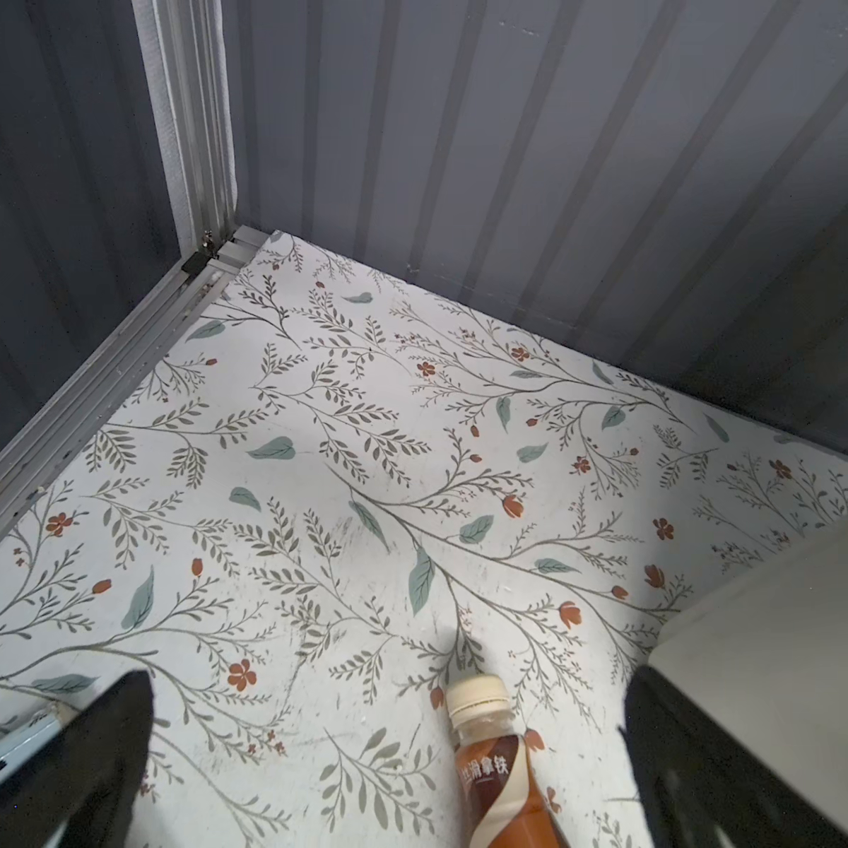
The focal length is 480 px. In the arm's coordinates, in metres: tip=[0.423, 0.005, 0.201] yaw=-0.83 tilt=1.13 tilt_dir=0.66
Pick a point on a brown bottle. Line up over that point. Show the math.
Brown bottle: at (506, 805)
Going straight down, the gripper lands at: (320, 773)
Offset right in the image ≈ 0.082 m
Offset up in the image ≈ -0.014 m
Image right, in the arm's axes = (cos(yaw), sin(yaw)) = (cos(-0.83), sin(-0.83)) = (0.675, -0.738)
Image up, in the arm's axes = (-sin(yaw), cos(yaw)) = (0.738, 0.675)
Move = offset right · image right + offset up · image up = 0.082 · (0.675, -0.738) + (-0.014) · (0.738, 0.675) = (0.045, -0.070) m
New position = tip + move = (0.423, 0.005) + (0.045, -0.070) = (0.468, -0.065) m
Distance to move = √(0.045² + (-0.070)²) = 0.083 m
Lined up already (within 0.02 m)? 0.083 ≥ 0.02, so no
